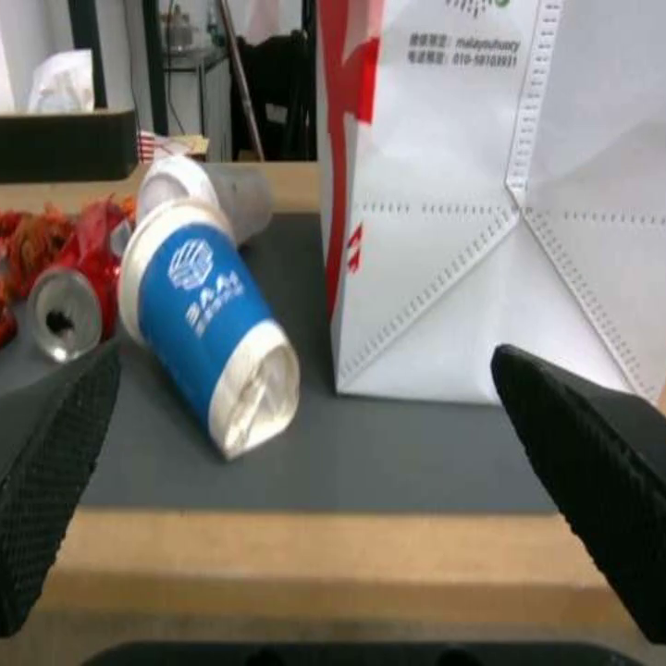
Question: Before the grasp: does the cup located at <192, 306> fit within a 5.7 cm grip aperture? Answer yes or no.
Answer: No.

Question: Depth-wise, which is further back, the crushed red can located at <72, 302> or the cup located at <192, 306>?
Answer: The crushed red can.

Question: What is the true 3D distance from the crushed red can located at <72, 302> to the takeout bag located at <513, 146>?
Answer: 29.6 cm.

